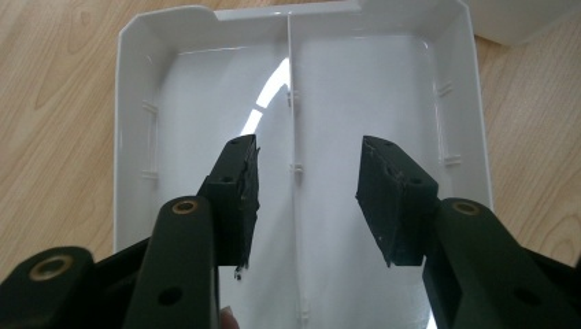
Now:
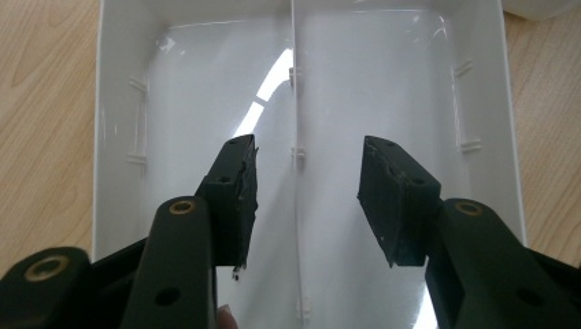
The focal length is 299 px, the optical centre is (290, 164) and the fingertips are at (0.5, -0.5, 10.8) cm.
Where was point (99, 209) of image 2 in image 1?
[117, 221]
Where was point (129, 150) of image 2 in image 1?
[142, 166]
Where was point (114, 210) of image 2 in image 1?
[130, 222]
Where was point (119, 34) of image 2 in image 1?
[133, 62]
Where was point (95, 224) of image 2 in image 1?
[115, 236]
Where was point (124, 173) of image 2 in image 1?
[138, 188]
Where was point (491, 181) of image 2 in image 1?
[471, 192]
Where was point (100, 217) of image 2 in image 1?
[118, 228]
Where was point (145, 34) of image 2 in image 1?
[157, 61]
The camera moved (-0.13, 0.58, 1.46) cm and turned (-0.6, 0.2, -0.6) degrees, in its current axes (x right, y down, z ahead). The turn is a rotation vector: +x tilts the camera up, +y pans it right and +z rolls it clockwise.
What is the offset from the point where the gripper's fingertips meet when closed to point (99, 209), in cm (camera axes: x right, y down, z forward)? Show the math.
Same point in image 1: (117, 221)
Lens distortion: small
With the camera's turn undone = (117, 221) rotated by (0.6, -0.2, 0.6) degrees = (115, 216)
Parallax in x = 115 - 99 = 16 px
Pixels from centre = 115 - 290 = -175 px
Depth = (focal length · move right - pixels from centre · move ahead) / parallax = (299 · (-0.13) - (-175) · 1.46) / 16 = (-38.87 - (-255.5)) / 16 = 216.63 / 16 = 13.5 cm
Right of the camera = (x - centre x) · depth / focal length = (99 - 290) · 13.5 / 299 = -8.6 cm
Down from the camera = (y - centre y) · depth / focal length = (209 - 164) · 13.5 / 299 = 2.0 cm
From the fingertips = (right, down, depth) - fingertips = (-8.6, 2.0, 13.5) - (0.5, -0.5, 10.8) = (-9.1, 2.5, 2.7) cm
If I closed now, would that point be between the fingertips? no
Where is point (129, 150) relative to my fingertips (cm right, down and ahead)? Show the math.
Same point in image 1: (142, 166)
Lens distortion: small
With the camera's turn undone = (142, 166) rotated by (0.6, -0.2, 0.6) degrees = (141, 161)
Parallax in x = 141 - 129 = 12 px
Pixels from centre = 141 - 290 = -149 px
Depth = (focal length · move right - pixels from centre · move ahead) / parallax = (299 · (-0.13) - (-149) · 1.46) / 12 = (-38.87 - (-217.54)) / 12 = 178.67 / 12 = 14.9 cm
Right of the camera = (x - centre x) · depth / focal length = (129 - 290) · 14.9 / 299 = -8.0 cm
Down from the camera = (y - centre y) · depth / focal length = (150 - 164) · 14.9 / 299 = -0.7 cm
From the fingertips = (right, down, depth) - fingertips = (-8.0, -0.7, 14.9) - (0.5, -0.5, 10.8) = (-8.5, -0.2, 4.1) cm
If I closed now, would that point be between the fingertips? no
